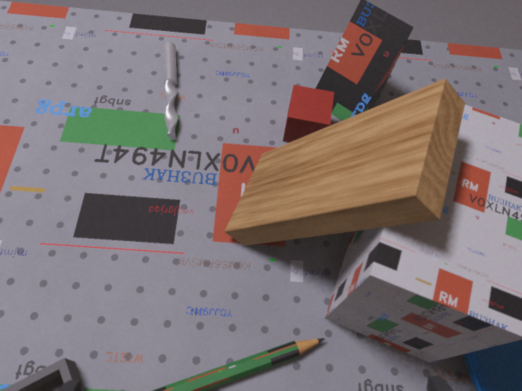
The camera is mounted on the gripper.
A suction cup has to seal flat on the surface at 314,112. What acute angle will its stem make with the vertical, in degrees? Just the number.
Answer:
0
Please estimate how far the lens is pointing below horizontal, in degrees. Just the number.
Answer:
62
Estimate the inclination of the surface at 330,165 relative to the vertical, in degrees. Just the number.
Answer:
35
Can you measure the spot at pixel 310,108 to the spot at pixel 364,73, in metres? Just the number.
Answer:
0.056
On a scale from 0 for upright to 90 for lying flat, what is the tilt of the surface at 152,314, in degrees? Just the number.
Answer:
90
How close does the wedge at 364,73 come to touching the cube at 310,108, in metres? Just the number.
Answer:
0.006
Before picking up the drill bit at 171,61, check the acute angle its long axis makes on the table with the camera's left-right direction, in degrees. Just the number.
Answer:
83
